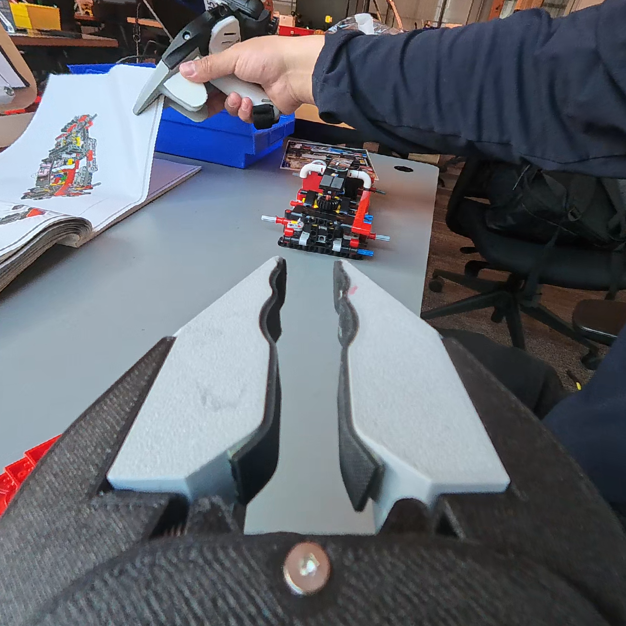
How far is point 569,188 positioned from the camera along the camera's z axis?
37.83 inches

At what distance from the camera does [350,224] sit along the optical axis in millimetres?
347

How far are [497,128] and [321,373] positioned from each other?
0.288 m

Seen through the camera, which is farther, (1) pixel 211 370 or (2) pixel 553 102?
(2) pixel 553 102

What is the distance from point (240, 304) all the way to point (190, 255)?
0.888ft

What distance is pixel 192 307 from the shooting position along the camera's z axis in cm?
29.1

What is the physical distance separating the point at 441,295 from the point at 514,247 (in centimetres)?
62.1

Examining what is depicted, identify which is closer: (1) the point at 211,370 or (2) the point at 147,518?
(2) the point at 147,518

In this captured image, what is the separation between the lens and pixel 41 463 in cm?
6.7

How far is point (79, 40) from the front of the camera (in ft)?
5.888

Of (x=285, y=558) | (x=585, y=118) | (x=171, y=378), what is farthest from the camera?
(x=585, y=118)

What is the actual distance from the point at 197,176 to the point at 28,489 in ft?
1.736

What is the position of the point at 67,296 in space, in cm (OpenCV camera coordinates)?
(-18.2, -1.4, 28.4)

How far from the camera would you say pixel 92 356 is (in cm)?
23.9

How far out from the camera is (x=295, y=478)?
19.3 cm

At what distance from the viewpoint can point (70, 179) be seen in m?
0.428

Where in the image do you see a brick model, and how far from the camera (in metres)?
[329, 207], 0.356 metres

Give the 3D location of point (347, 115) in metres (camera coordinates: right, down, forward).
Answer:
(0.035, -0.207, 0.393)
